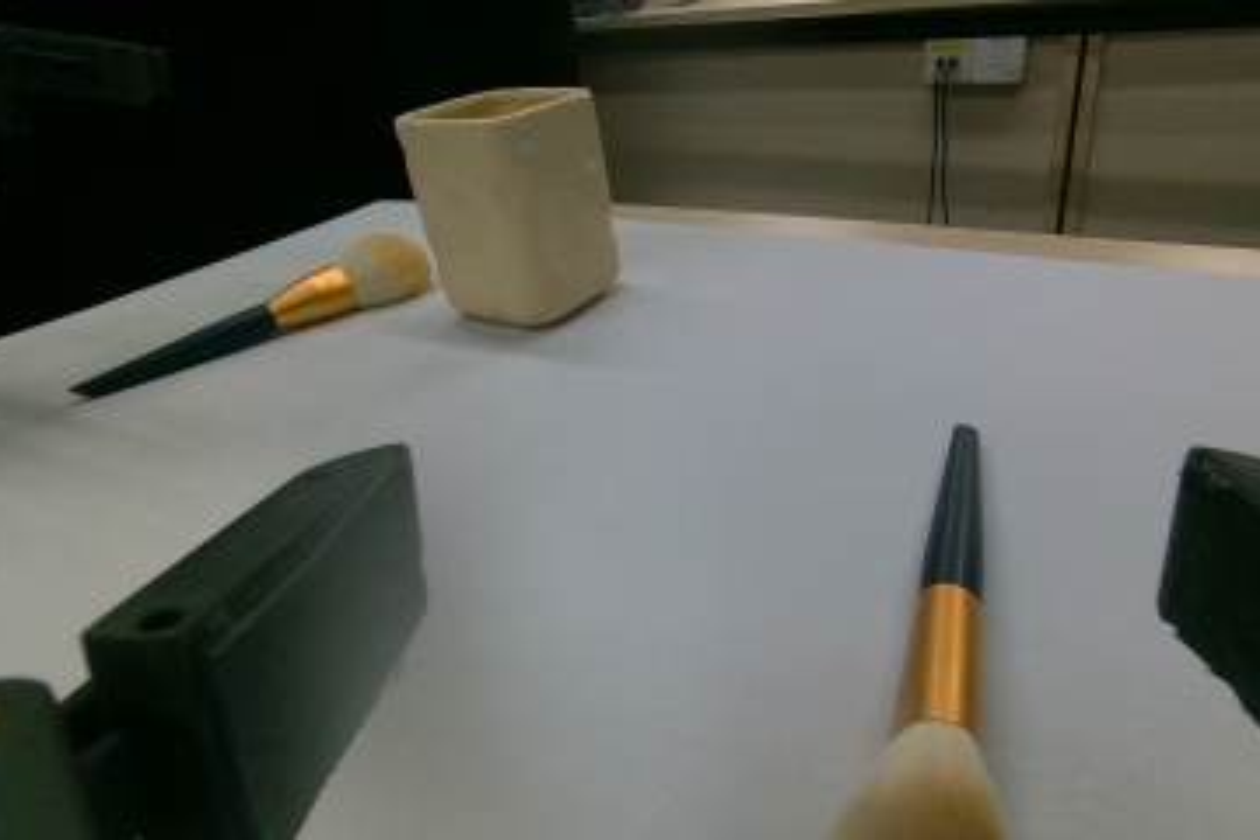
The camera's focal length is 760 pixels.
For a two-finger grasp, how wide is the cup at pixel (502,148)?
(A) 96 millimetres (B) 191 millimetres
(A) 96 millimetres
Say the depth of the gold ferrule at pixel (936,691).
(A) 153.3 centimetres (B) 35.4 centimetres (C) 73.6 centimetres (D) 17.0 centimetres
(D) 17.0 centimetres
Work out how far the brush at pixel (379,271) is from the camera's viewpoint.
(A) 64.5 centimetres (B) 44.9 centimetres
(B) 44.9 centimetres
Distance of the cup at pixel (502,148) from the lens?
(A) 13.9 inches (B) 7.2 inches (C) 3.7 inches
(A) 13.9 inches
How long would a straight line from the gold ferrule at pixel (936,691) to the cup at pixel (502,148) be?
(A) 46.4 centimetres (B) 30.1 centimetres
(B) 30.1 centimetres
